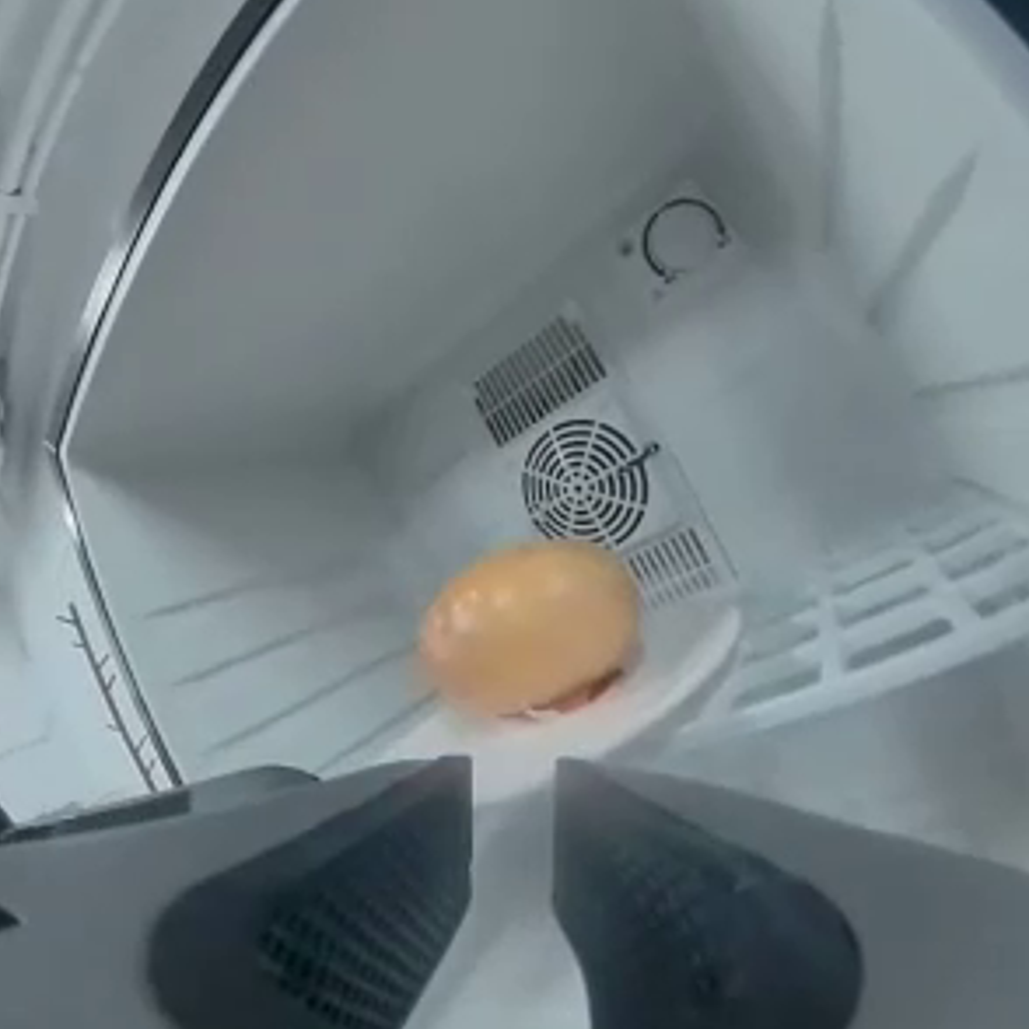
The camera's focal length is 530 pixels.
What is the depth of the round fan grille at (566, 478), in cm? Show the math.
Actual size ~ 7.9 cm
Edges: (522, 473), (647, 488)
Size in pixels = sqrt((647 - 522)**2 + (488 - 473)**2) = 126 px
Distance from the camera = focal length * actual size / size in pixels = 530 * 7.9 / 126 = 33.2 cm
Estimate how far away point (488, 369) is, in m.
0.34
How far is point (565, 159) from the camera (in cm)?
22.6
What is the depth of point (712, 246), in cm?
26.0
